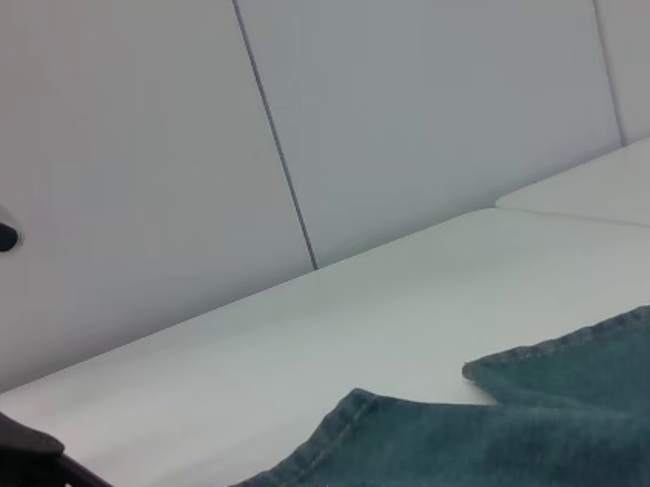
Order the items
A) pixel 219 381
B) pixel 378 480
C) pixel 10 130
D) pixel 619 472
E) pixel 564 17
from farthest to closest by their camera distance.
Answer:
1. pixel 564 17
2. pixel 10 130
3. pixel 219 381
4. pixel 378 480
5. pixel 619 472

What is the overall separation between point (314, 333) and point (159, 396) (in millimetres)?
131

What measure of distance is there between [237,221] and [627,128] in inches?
18.35

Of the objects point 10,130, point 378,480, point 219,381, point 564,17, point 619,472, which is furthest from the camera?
point 564,17

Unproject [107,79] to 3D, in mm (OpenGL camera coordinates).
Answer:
(-200, 151, -859)

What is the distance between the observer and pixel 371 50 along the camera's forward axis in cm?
94.4

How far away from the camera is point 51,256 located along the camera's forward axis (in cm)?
87.1

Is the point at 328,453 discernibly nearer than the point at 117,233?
Yes

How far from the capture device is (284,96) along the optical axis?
3.022 ft

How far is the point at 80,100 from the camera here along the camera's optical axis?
85.5 centimetres

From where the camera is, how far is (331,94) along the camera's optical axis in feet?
3.076

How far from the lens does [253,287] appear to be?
0.943 metres

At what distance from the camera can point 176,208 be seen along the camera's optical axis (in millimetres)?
902

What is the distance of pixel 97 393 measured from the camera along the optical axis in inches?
30.42

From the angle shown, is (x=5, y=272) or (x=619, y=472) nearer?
(x=619, y=472)

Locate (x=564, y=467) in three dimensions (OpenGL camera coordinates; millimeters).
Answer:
(105, -99, -412)

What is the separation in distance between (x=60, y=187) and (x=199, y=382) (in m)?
0.259

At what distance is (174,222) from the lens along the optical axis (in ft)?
2.968

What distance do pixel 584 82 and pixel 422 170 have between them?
216 millimetres

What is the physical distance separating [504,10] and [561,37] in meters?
0.077

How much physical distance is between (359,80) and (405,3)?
91 mm

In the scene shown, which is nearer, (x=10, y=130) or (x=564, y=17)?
(x=10, y=130)

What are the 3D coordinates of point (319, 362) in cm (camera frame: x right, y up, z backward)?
(-0.4, -8.7, -68.2)
